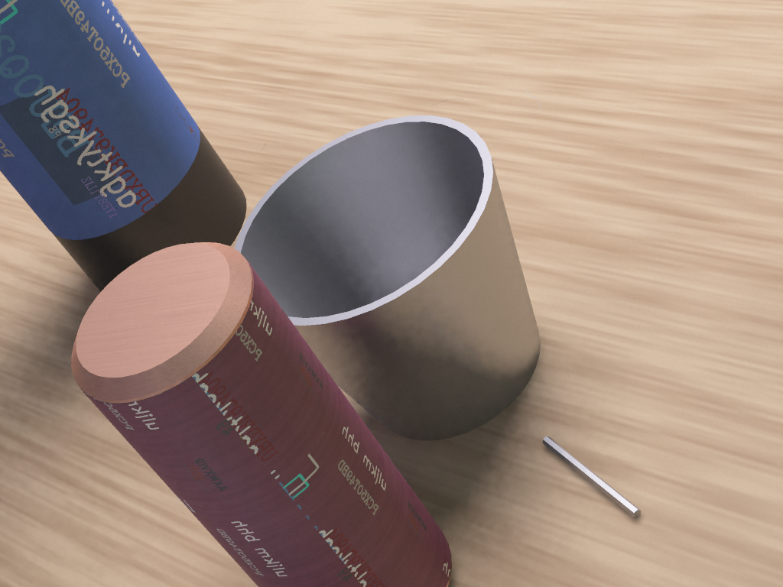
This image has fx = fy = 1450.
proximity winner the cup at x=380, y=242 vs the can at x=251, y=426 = The can
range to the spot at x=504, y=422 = 18.7 inches
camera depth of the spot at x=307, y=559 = 15.6 inches
